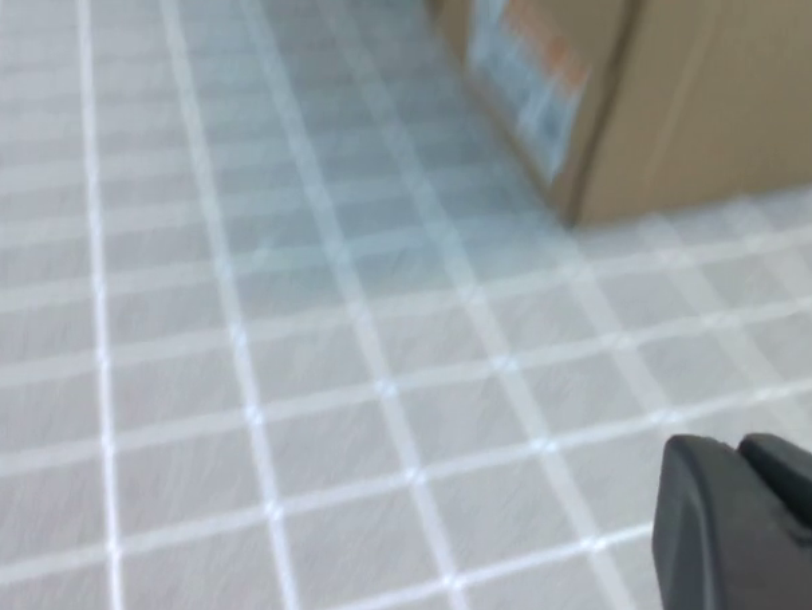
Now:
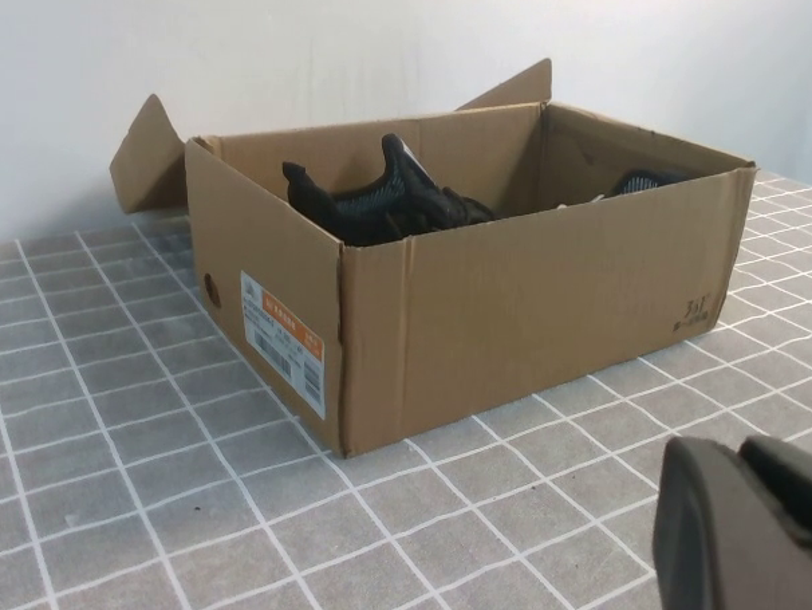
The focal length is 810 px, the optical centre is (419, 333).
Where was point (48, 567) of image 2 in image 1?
[234, 306]
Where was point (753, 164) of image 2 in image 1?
out of view
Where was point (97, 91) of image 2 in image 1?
out of view
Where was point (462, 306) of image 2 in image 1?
[771, 51]
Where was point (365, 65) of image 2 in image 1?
out of view
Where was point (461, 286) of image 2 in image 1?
[778, 22]
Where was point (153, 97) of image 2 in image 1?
out of view
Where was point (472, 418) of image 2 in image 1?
[738, 203]
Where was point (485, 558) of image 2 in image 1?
[735, 389]
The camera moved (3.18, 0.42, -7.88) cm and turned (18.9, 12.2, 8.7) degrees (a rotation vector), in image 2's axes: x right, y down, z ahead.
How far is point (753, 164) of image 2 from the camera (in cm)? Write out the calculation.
In image 1: out of view, so can't triangulate
Depth ≈ 55.1 cm
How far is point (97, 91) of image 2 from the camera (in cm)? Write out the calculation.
In image 1: out of view, so can't triangulate
Depth ≈ 70.2 cm
